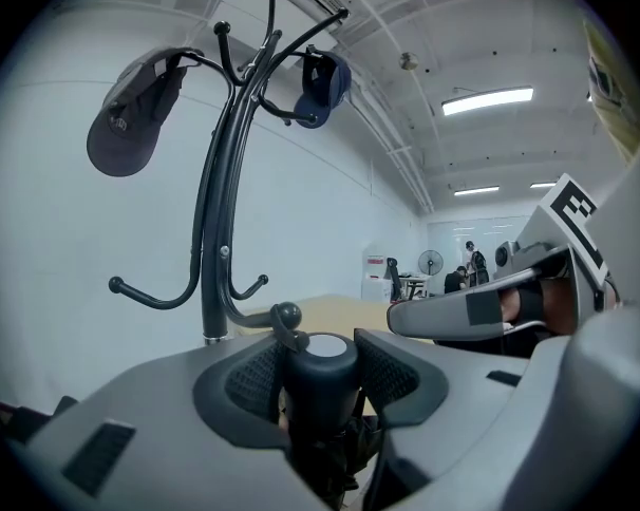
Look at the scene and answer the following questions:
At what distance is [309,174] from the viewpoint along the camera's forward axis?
1510mm

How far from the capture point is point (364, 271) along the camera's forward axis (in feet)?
7.35

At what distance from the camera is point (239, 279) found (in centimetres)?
102.3

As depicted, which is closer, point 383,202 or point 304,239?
point 304,239

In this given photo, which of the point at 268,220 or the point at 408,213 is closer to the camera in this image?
the point at 268,220

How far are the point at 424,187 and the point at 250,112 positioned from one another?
4467 mm

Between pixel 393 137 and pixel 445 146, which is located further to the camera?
pixel 445 146

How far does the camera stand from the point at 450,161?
3311 mm

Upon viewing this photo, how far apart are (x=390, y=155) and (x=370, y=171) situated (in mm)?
485

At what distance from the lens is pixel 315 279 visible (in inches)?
61.53

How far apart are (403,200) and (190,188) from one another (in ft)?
14.86

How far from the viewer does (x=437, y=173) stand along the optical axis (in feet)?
13.05

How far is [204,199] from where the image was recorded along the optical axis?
0.564ft

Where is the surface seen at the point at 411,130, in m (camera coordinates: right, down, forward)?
(2.134, -2.929, 2.847)

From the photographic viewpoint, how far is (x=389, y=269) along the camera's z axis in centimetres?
280.9

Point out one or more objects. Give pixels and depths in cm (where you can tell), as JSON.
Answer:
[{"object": "blue cap", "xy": [323, 87]}, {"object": "grey cap", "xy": [132, 116]}, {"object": "dark coat stand", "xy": [211, 218], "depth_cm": 17.4}]

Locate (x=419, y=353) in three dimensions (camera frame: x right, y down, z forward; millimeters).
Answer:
(47, 46, 61)

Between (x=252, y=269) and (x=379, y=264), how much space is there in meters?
1.67
